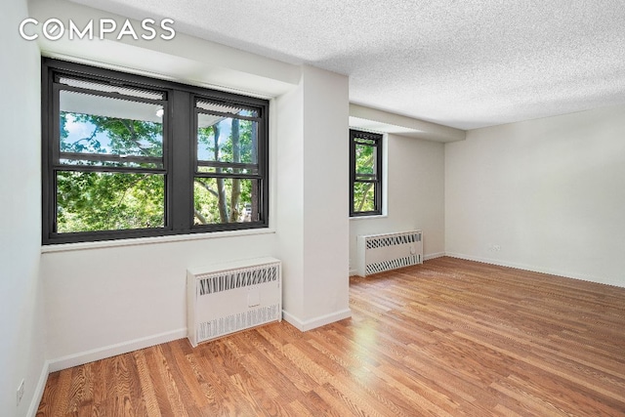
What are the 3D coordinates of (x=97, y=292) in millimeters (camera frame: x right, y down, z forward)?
(-1736, 677, 2482)

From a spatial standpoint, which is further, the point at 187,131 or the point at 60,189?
the point at 187,131

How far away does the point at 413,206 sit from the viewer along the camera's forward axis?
19.6ft

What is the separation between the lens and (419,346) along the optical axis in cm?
270

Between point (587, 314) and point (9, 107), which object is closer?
point (9, 107)

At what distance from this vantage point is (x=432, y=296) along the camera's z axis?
4016 mm

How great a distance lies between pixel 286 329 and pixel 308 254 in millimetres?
769

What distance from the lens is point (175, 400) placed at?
200 cm

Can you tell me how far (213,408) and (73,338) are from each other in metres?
1.35

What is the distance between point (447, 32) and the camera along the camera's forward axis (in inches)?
96.2

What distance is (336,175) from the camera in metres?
3.27

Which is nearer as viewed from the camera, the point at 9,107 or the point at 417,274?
the point at 9,107

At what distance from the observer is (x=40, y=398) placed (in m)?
1.99

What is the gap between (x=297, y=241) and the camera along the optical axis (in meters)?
3.11

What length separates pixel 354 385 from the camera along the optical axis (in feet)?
7.06

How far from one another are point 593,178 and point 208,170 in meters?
5.51

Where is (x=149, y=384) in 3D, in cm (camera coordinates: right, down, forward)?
(-115, 124, 217)

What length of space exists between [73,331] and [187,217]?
124cm

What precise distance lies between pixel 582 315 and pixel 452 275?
1.74m

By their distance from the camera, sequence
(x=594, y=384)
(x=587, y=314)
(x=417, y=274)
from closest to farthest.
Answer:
(x=594, y=384), (x=587, y=314), (x=417, y=274)

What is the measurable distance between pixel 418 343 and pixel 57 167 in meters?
3.34

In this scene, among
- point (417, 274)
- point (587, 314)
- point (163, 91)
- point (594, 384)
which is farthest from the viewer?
point (417, 274)

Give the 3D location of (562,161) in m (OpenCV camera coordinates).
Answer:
(4.00, -0.75, 4.94)
